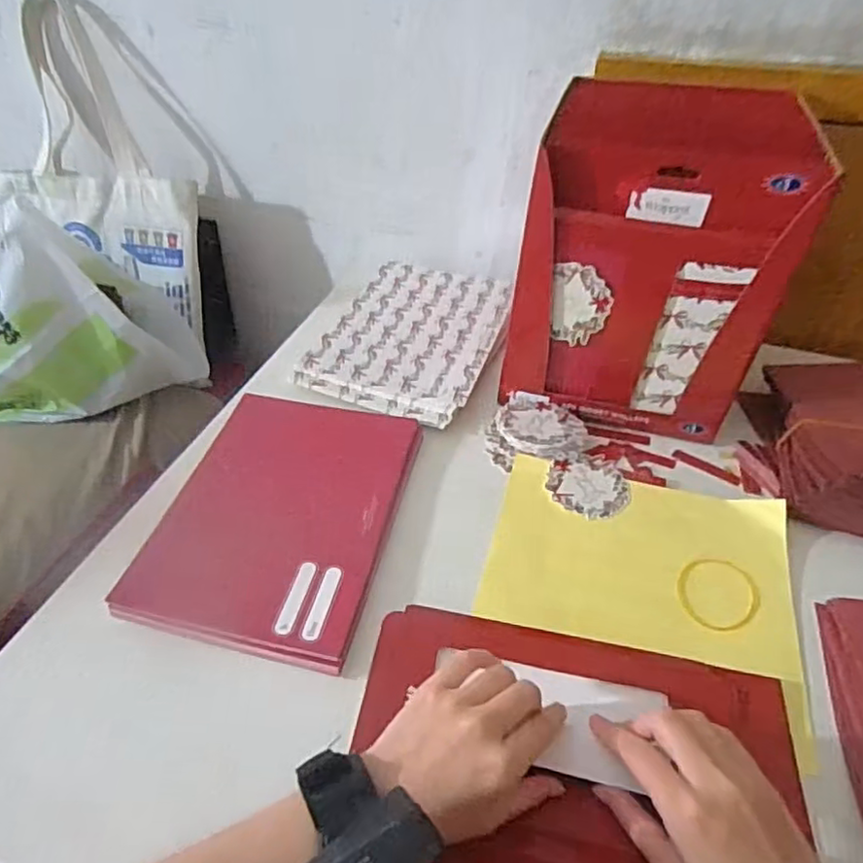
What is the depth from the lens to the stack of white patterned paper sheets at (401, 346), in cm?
72.1
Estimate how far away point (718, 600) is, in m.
0.470
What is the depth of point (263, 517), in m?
0.529
